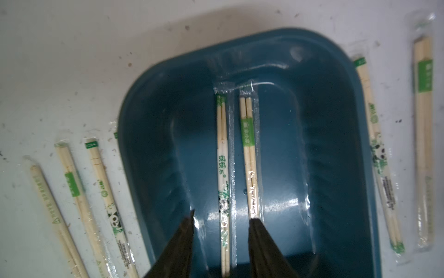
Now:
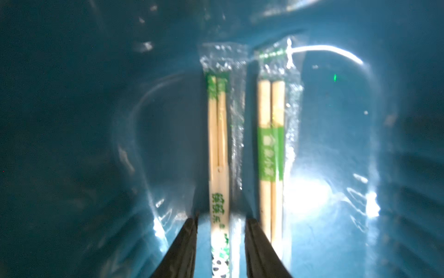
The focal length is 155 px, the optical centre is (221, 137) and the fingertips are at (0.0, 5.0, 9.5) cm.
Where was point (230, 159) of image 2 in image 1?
[228, 135]
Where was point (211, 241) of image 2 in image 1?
[218, 187]
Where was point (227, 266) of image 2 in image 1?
[227, 205]
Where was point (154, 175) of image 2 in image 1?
[185, 147]
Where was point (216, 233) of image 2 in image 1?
[221, 180]
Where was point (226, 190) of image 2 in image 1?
[226, 153]
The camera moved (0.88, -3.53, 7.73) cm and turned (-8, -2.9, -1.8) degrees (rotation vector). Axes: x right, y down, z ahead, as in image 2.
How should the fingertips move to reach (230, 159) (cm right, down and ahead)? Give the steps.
Same point in image 1: (228, 135)
Lens distortion: small
Without the rotation = (228, 135) rotated by (8, 2.9, 1.8) degrees = (236, 113)
Disparity in y = 113 - 159 = -46 px
Pixels from centre = 113 - 137 = -24 px
Depth = (focal length * move down - pixels from centre * move ahead) / disparity = (155 * (-3.53) - (-24) * 7.73) / (-46) = (-547.15 - (-185.52)) / (-46) = -361.63 / (-46) = 7.9 cm
Right of the camera = (x - centre x) * depth / focal length = (230 - 221) * 7.9 / 155 = 0.5 cm
Down from the camera = (y - centre y) * depth / focal length = (159 - 137) * 7.9 / 155 = 1.1 cm
From the fingertips = (right, down, depth) - fingertips = (0.5, 1.1, 7.9) - (0.0, 5.0, 9.5) = (0.5, -3.9, -1.6) cm
Between the fingers? no
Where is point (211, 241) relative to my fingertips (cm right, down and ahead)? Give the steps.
Same point in image 1: (218, 187)
Lens distortion: small
Without the rotation = (218, 187) rotated by (8, 2.9, 1.8) degrees = (225, 164)
Disparity in y = 164 - 241 = -77 px
Pixels from centre = 164 - 137 = 27 px
Depth = (focal length * move down - pixels from centre * move ahead) / disparity = (155 * (-3.53) - 27 * 7.73) / (-77) = (-547.15 - 208.71) / (-77) = -755.86 / (-77) = 9.8 cm
Right of the camera: about -0.7 cm
Down from the camera: about 6.1 cm
From the fingertips = (right, down, depth) - fingertips = (-0.7, 6.1, 9.8) - (0.0, 5.0, 9.5) = (-0.7, 1.1, 0.3) cm
Between the fingers? maybe
